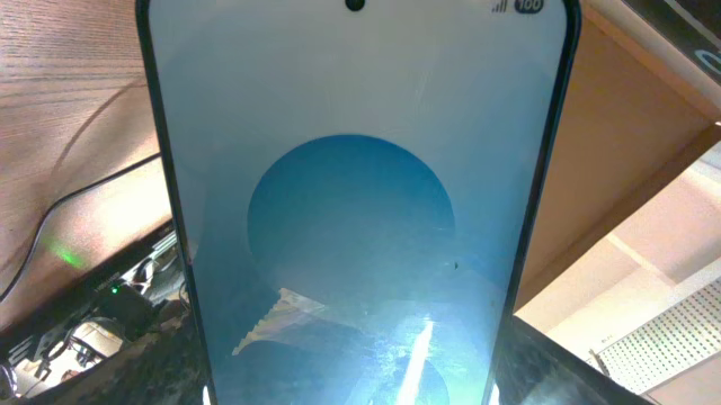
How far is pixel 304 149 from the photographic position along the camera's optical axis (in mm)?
74

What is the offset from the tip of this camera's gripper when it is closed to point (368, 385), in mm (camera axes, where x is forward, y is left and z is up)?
(0, -3, -14)

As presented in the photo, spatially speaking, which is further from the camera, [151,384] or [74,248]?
[74,248]

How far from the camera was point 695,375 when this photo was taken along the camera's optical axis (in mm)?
2552

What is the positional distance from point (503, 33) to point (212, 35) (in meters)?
0.052

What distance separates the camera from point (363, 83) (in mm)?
69

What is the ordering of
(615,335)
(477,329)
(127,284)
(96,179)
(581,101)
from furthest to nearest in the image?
(615,335) > (581,101) > (127,284) > (96,179) > (477,329)

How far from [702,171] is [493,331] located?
10.868 ft

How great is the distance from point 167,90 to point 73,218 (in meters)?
0.403

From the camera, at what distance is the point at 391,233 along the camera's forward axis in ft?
0.263

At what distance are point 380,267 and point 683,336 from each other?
143.81 inches

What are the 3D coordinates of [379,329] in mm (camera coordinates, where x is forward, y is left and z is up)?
(89, -4, -31)

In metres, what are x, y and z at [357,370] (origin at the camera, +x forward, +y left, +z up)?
(0.094, 0.001, -0.043)

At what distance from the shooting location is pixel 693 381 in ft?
8.377

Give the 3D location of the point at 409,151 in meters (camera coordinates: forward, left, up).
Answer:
(0.073, -0.010, 0.010)

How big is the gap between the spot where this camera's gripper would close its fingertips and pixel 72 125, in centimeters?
31.4

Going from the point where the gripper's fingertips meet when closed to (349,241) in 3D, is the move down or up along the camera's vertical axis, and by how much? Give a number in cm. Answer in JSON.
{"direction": "up", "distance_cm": 2.5}

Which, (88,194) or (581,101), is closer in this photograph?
(88,194)

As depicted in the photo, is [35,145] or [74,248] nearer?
[35,145]

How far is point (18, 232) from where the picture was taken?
1.033 feet

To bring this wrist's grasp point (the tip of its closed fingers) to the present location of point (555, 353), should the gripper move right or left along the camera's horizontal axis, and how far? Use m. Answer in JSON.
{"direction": "right", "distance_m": 0.039}

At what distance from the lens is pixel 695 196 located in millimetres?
2539

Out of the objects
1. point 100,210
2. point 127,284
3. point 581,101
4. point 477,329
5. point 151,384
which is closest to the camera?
point 151,384

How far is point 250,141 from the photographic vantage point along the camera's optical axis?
0.074 meters

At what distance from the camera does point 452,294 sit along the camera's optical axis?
0.277 feet

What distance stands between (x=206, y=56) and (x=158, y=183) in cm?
50.6

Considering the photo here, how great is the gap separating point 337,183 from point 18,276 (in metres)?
0.434
